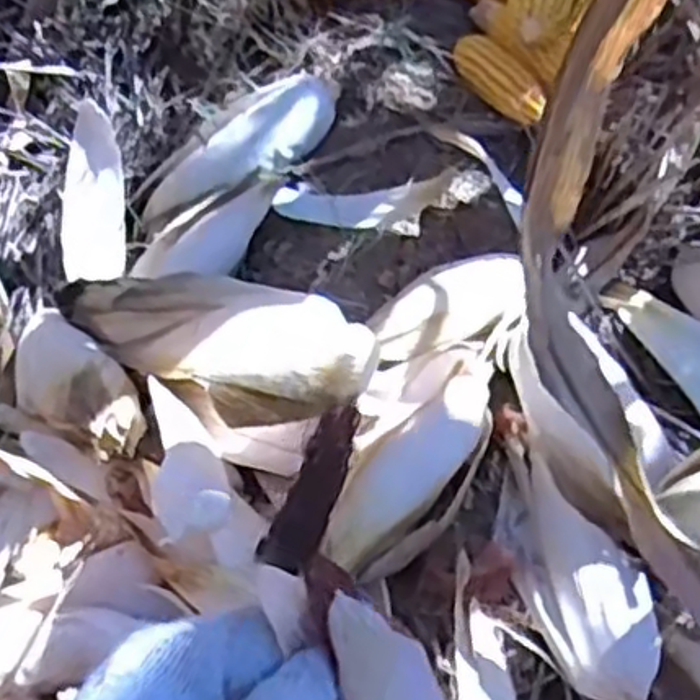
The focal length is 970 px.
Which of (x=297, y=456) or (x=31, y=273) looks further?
(x=31, y=273)

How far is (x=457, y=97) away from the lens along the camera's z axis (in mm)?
885

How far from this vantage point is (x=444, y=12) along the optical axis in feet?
3.067

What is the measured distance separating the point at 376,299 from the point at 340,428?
515mm

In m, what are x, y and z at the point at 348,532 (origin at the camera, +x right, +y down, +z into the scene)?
(-0.001, 0.123, 0.654)

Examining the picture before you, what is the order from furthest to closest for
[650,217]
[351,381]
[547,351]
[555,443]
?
1. [650,217]
2. [555,443]
3. [351,381]
4. [547,351]

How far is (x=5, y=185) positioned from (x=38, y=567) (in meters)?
0.413

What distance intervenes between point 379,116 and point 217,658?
2.285 feet

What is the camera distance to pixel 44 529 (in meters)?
0.716

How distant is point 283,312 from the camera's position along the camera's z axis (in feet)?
2.305

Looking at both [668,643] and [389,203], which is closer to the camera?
[668,643]

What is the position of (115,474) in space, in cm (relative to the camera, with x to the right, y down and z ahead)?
(-17.1, 9.0, 70.6)

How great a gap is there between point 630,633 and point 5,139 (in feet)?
2.394

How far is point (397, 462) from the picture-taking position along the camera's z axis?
68.3cm

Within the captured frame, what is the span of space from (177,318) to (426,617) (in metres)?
0.283

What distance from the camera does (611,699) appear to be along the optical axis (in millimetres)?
650

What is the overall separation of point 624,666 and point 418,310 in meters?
0.299

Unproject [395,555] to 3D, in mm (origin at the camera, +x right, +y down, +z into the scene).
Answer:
(32, 143, 675)

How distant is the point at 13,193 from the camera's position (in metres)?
0.939

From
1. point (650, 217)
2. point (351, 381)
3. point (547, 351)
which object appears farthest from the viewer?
point (650, 217)

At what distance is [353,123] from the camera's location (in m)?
0.905

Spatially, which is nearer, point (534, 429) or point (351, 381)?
point (351, 381)

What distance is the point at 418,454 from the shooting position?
0.690 meters
